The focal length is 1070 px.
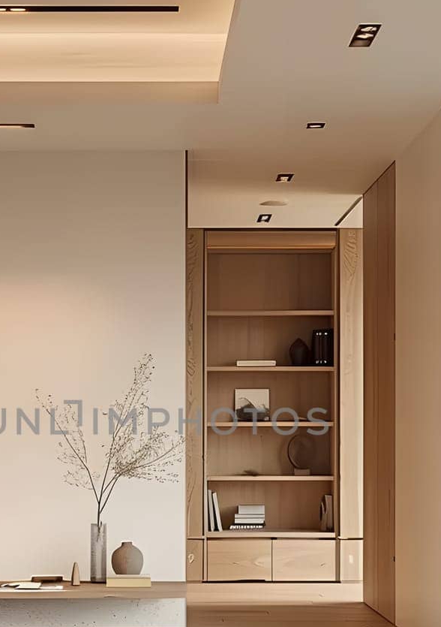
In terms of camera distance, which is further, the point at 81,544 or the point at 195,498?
the point at 195,498

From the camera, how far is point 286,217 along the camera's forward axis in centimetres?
809

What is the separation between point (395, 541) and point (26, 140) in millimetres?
3058

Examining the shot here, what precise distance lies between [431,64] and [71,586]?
10.0 ft

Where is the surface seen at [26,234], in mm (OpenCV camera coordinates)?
(-1072, -435, 5917)

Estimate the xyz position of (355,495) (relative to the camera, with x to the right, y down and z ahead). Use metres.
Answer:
(1.05, 1.42, 8.28)

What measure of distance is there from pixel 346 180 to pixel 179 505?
7.98 ft

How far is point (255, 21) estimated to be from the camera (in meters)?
4.24

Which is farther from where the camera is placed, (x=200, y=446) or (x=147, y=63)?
(x=200, y=446)

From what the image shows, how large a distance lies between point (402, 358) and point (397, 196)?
3.07 ft

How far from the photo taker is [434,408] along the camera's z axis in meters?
5.34

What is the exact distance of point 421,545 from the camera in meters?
5.54

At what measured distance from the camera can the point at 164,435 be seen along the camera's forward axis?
5.83m

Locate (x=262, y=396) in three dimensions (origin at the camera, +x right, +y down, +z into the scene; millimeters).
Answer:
(336, 674, 8647)

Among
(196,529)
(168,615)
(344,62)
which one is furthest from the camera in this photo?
(196,529)

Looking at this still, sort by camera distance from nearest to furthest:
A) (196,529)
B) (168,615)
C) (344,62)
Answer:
(344,62) < (168,615) < (196,529)

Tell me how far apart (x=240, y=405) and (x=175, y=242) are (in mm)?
2909

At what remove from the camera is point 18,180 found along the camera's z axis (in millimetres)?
5958

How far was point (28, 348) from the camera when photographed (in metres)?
5.86

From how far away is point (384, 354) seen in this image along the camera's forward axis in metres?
6.58

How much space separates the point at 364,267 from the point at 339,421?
1599 mm

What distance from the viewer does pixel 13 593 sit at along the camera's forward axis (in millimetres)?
5292

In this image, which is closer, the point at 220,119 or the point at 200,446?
the point at 220,119
